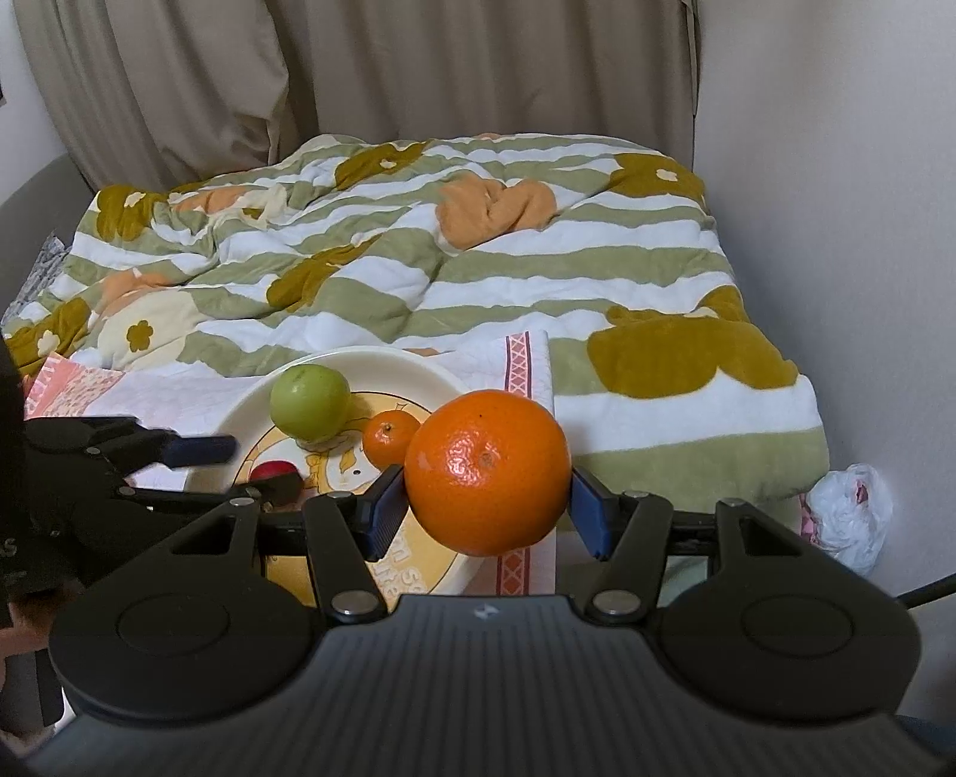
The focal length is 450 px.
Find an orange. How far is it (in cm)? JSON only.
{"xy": [489, 459], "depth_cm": 12.0}
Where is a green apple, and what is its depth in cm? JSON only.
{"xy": [310, 397], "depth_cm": 25.0}
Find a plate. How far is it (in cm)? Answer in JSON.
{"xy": [386, 379], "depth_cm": 29.0}
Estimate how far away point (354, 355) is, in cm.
29.0
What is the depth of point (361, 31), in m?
0.947
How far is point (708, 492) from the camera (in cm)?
35.7
